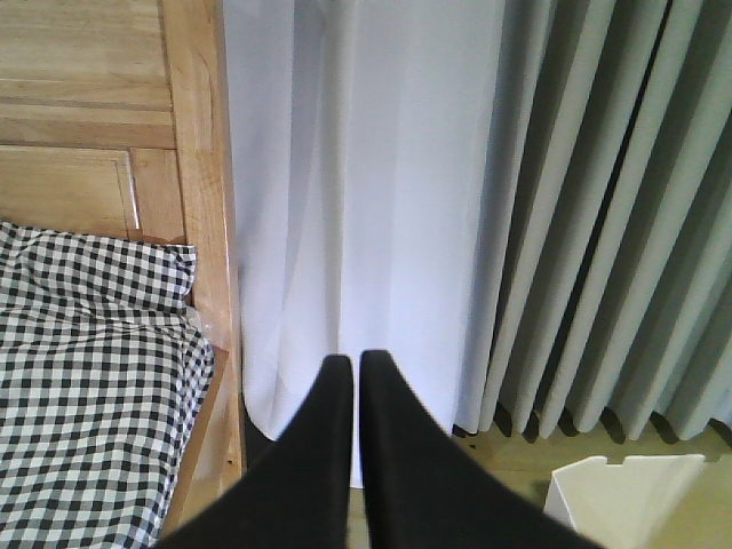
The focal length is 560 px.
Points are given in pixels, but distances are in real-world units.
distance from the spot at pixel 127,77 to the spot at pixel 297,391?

The distance separating the spot at pixel 127,77 and the spot at pixel 297,391 is roughly 58.9 cm.

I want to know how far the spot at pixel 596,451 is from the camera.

From the lens, the spot at pixel 596,451 is about 134.5 cm away.

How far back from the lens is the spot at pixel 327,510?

The spot at pixel 327,510 appears at a camera distance of 6.6 cm.

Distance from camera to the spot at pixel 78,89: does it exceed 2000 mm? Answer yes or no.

no

